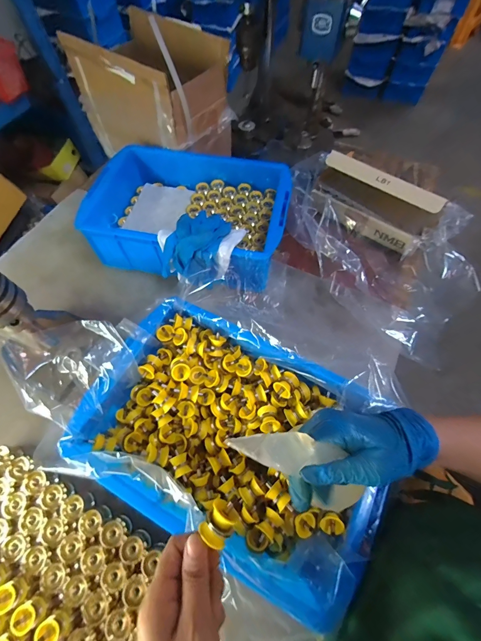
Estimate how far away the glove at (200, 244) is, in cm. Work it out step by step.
Edges: (169, 234), (228, 234)
True span ≈ 10.0 cm
Span in the image = 228 − 169 = 59 px
Focal length ≈ 290 px
Depth = focal length × true span / span in the image = 290 × 10.0 / 59 = 49.2 cm
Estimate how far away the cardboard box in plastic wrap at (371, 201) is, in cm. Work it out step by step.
Edges: (319, 175), (433, 226)
True span ≈ 24.5 cm
Span in the image = √((433 − 319)² + (226 − 175)²) = 125 px
Depth = focal length × true span / span in the image = 290 × 24.5 / 125 = 56.8 cm
